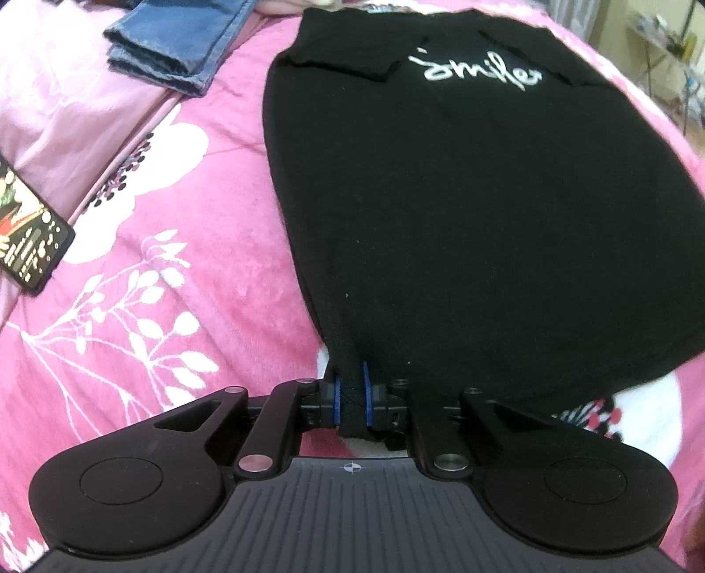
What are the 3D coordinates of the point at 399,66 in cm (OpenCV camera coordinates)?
(4.9, -23.8, 29.0)

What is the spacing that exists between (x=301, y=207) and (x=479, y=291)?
0.379ft

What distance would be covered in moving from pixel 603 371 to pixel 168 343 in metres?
0.243

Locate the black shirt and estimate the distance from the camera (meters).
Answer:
(463,198), 0.198 meters

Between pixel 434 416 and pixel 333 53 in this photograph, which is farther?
pixel 333 53

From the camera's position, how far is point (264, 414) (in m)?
0.081

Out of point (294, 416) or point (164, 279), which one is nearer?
point (294, 416)

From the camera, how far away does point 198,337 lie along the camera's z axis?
167 mm

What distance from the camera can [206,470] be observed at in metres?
0.055

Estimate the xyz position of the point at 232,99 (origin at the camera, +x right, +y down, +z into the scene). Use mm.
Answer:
(-119, -189, 271)

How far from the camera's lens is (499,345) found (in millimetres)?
155

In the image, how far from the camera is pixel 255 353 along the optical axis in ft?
0.522

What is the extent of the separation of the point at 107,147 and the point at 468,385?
356mm

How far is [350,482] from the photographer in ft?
0.183

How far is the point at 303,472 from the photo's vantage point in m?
0.059

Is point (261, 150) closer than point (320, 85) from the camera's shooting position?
Yes

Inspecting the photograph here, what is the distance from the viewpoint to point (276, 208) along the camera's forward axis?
0.205 m

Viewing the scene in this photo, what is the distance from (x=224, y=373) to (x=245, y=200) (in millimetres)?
116
